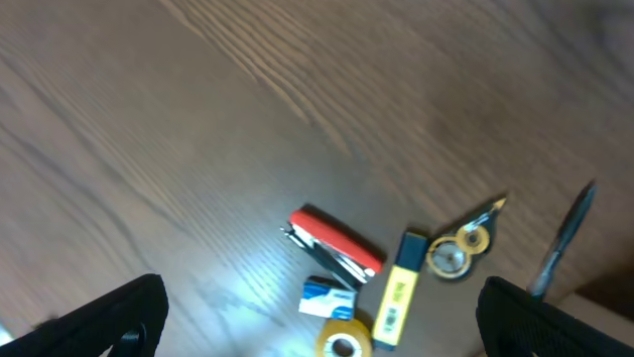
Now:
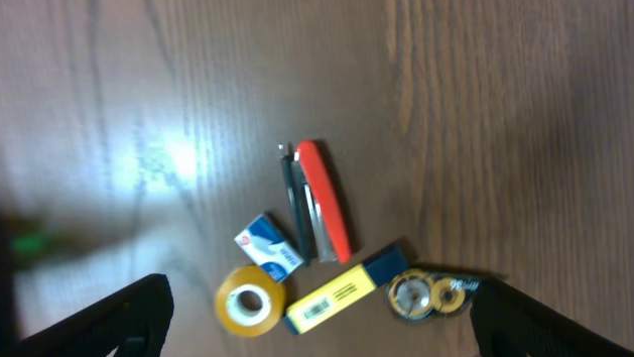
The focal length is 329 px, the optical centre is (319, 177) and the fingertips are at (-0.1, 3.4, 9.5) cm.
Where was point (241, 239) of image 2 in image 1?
[303, 307]
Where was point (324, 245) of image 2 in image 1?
[358, 270]
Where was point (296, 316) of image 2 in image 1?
[380, 335]
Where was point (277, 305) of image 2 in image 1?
[362, 336]
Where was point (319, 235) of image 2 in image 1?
[349, 266]
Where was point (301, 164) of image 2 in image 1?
[301, 229]
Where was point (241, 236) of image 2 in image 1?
[302, 305]
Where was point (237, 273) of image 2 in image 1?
[320, 335]
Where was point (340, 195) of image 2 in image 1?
[343, 228]
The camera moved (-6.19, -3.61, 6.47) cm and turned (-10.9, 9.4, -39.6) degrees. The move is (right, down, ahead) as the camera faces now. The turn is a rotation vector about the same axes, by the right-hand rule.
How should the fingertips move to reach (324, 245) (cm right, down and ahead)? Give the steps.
Match in image 1: (358, 270)
Lens distortion: small
With the camera's turn undone = (358, 270) rotated by (10.9, -9.4, 39.6) degrees = (262, 196)
Disparity in x = 262 − 324 = -62 px
Pixels from centre = 262 − 319 = -57 px
Depth = (focal length × move right − pixels from centre × move ahead) / disparity = (329 × (-6.19) − (-57) × 6.47) / (-62) = (-2036.51 − (-368.79)) / (-62) = -1667.72 / (-62) = 26.9 cm
Right of the camera = (x − centre x) × depth / focal length = (324 − 319) × 26.9 / 329 = 0.4 cm
Down from the camera = (y − centre y) × depth / focal length = (245 − 177) × 26.9 / 329 = 5.6 cm
From the fingertips = (right, down, depth) − fingertips = (0.4, 5.6, 26.9) − (-0.1, 3.4, 9.5) = (0.5, 2.2, 17.4) cm
Between the fingers? no
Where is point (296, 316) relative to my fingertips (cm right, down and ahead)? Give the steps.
Match in image 1: (380, 335)
Lens distortion: small
With the camera's turn undone = (380, 335) rotated by (10.9, -9.4, 39.6) degrees = (240, 254)
Disparity in y = 254 − 316 = -62 px
Pixels from centre = 254 − 177 = 77 px
Depth = (focal length × move down − pixels from centre × move ahead) / disparity = (329 × (-3.61) − 77 × 6.47) / (-62) = (-1187.69 − 498.19) / (-62) = -1685.88 / (-62) = 27.2 cm
Right of the camera = (x − centre x) × depth / focal length = (296 − 319) × 27.2 / 329 = -1.9 cm
Down from the camera = (y − centre y) × depth / focal length = (316 − 177) × 27.2 / 329 = 11.5 cm
From the fingertips = (right, down, depth) − fingertips = (-1.9, 11.5, 27.2) − (-0.1, 3.4, 9.5) = (-1.8, 8.1, 17.7) cm
Between the fingers? no
